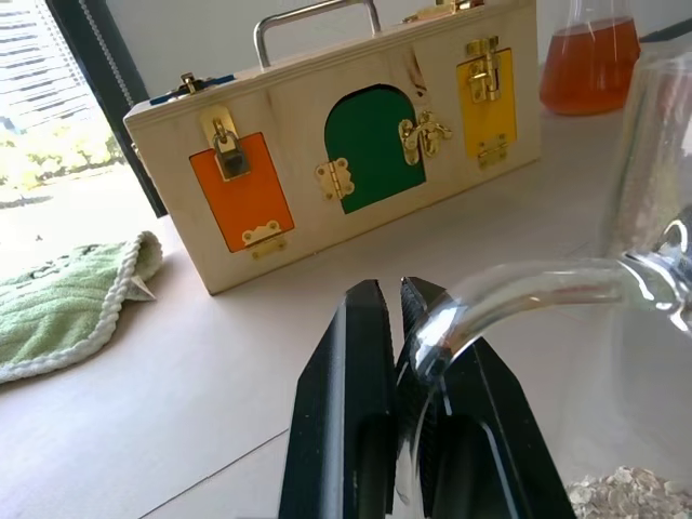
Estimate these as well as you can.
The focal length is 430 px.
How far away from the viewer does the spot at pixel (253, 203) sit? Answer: 28.8 cm
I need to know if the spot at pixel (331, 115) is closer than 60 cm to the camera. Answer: Yes
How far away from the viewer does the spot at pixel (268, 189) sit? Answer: 28.7 cm
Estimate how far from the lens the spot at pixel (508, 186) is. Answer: 33.6 cm
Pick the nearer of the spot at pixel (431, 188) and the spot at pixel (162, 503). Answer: The spot at pixel (162, 503)
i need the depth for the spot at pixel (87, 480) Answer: 19.1 cm
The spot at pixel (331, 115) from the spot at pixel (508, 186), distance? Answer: 15.3 cm
